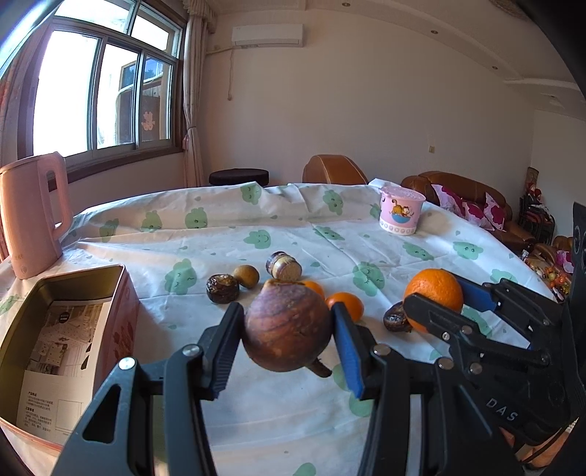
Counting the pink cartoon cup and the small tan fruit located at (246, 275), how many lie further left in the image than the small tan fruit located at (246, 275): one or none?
none

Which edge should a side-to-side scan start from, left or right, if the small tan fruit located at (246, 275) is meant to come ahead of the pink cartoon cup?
left

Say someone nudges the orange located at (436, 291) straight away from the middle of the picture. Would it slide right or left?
right

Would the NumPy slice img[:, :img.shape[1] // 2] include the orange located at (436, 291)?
no

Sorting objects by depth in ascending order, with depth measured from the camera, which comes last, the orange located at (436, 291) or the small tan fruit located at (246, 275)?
the small tan fruit

